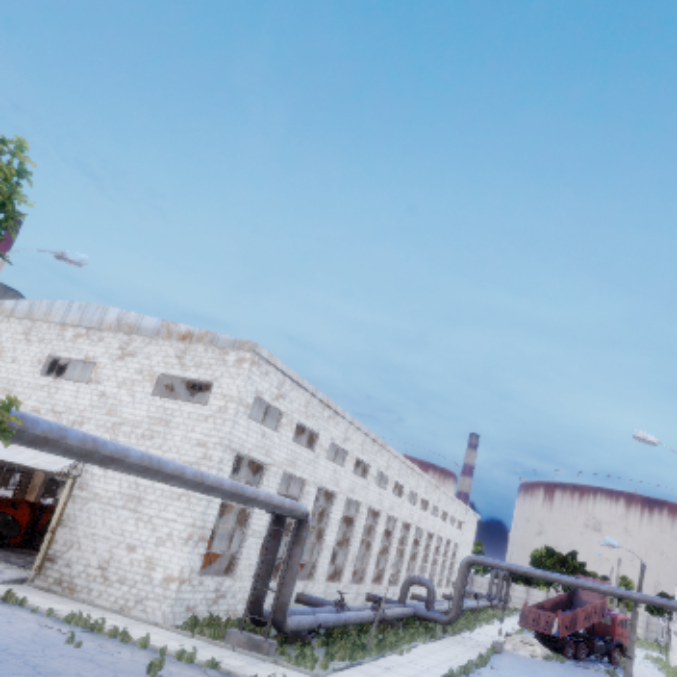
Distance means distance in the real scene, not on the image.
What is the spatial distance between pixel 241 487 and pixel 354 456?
2038 centimetres

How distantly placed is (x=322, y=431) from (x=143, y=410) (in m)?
9.92

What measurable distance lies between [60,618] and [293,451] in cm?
1259

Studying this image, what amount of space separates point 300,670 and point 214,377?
12.1 metres

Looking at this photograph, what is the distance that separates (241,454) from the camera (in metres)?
27.4

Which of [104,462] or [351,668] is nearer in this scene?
[104,462]

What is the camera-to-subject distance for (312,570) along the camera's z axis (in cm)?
3563

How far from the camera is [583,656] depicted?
42111 mm

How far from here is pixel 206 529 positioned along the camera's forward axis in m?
25.5

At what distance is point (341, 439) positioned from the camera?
36.6 meters

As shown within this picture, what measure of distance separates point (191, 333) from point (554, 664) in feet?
101

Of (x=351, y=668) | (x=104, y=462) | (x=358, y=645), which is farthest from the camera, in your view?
(x=358, y=645)

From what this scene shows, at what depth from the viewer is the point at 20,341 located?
32.2 metres

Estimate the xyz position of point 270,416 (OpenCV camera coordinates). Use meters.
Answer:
(-4.16, 5.28, 41.28)

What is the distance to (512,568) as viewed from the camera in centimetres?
3815

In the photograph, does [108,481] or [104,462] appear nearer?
[104,462]

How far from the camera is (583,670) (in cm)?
3775

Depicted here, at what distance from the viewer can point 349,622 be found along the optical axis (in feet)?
93.9

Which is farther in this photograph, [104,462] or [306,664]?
[306,664]

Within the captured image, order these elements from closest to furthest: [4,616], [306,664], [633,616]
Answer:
[4,616], [306,664], [633,616]

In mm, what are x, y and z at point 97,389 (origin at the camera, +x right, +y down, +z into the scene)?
(-10570, 2410, 29303)

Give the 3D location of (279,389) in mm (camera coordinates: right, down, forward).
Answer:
(-2518, 2500, 29402)

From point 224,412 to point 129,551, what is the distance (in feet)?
21.2
